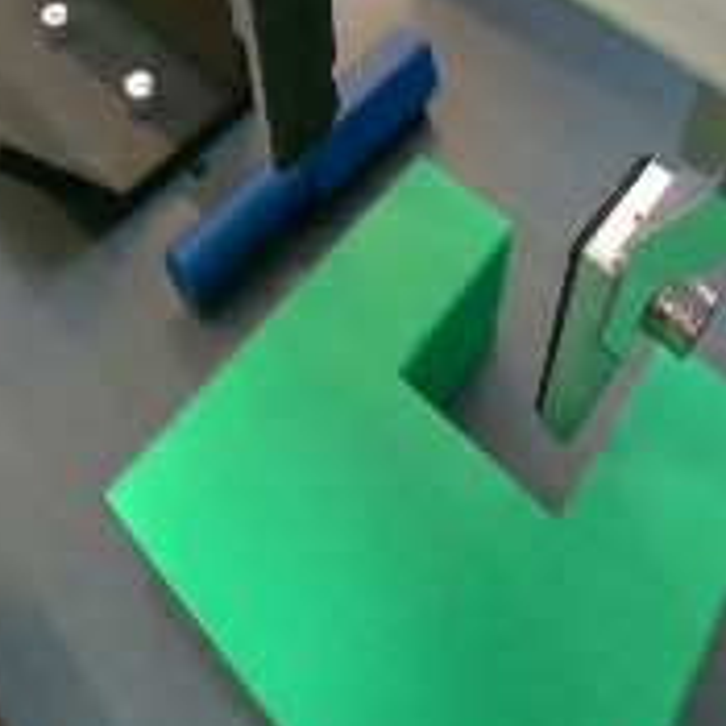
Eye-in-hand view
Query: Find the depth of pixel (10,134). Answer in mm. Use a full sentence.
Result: The estimated depth of pixel (10,134) from the camera is 177 mm.
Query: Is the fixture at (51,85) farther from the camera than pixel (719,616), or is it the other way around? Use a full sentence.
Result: Of the fixture at (51,85) and pixel (719,616), the one with the larger depth is the fixture at (51,85).
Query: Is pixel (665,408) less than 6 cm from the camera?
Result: No
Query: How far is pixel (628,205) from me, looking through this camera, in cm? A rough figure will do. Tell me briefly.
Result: Pixel (628,205) has a depth from the camera of 11 cm.
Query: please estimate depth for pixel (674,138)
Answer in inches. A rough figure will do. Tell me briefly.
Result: The distance from the camera to pixel (674,138) is 9 in.
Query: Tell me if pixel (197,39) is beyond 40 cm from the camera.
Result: No
